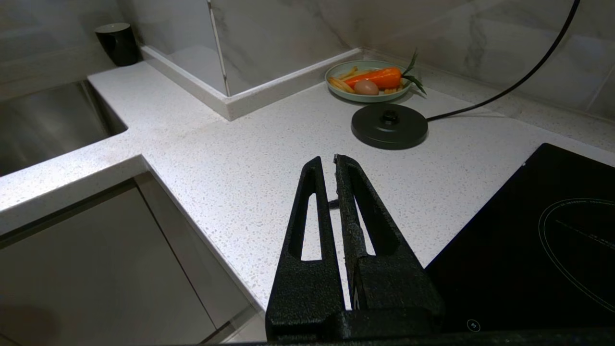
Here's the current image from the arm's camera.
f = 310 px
If I'm looking through this camera, how far away is point 43,255 in cm? Roughly is fine. Don't use digits. fifty-two centimetres
Now find how far the counter @ 239,158 is from point 43,255. I need it in cm. Roughly is fine. Don't use digits. thirty-eight centimetres
What distance separates the counter @ 239,158 from the camera in cm? Roughly is fine. Don't use digits. fifty-two centimetres
Which has more distance from the camera: point 571,167 or point 241,29? point 241,29
